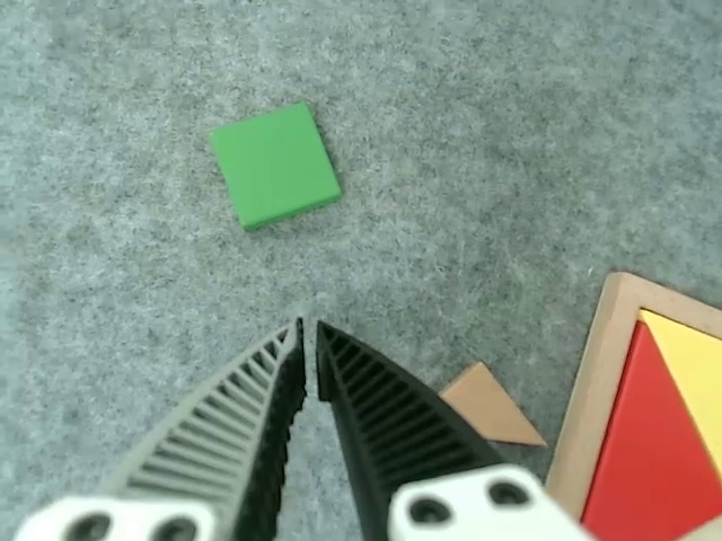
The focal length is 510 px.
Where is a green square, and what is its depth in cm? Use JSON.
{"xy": [275, 165], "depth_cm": 17.3}
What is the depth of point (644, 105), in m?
0.196
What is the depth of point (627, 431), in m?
0.160
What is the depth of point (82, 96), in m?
0.182
